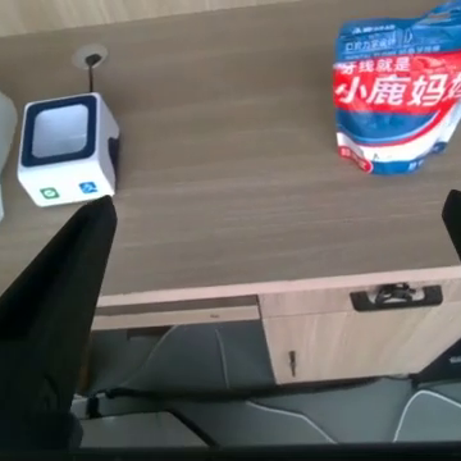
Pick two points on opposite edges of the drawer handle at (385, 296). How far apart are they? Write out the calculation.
Actual size ~ 10.2 cm
Edge pixels: (351, 300), (441, 291)
Size in the image = sqrt((441 - 351)**2 + (300 - 291)**2) = 90 px
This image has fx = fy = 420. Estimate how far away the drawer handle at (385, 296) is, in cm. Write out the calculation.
Distance from the camera = focal length * actual size / size in the image = 420 * 10.2 / 90 = 47.6 cm
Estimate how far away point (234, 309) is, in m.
0.526
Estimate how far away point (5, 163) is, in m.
0.540
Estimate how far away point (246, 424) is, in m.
1.015
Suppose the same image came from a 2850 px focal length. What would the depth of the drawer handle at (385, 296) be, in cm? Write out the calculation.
Distance from the camera = focal length * actual size / size in the image = 2850 * 10.2 / 90 = 323.0 cm
